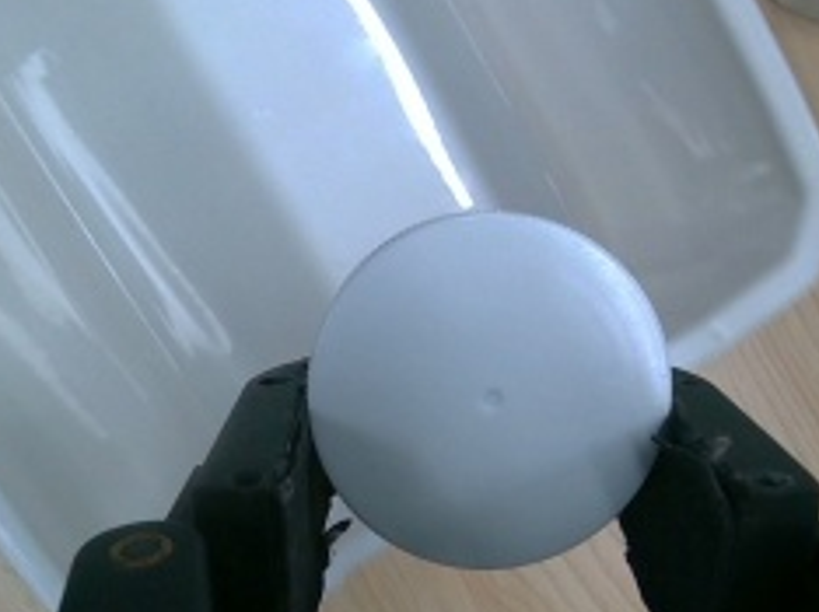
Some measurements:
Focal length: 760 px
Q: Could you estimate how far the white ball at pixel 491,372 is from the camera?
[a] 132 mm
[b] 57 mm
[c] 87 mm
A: [c] 87 mm
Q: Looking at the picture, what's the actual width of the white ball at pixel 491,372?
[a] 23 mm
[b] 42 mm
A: [b] 42 mm
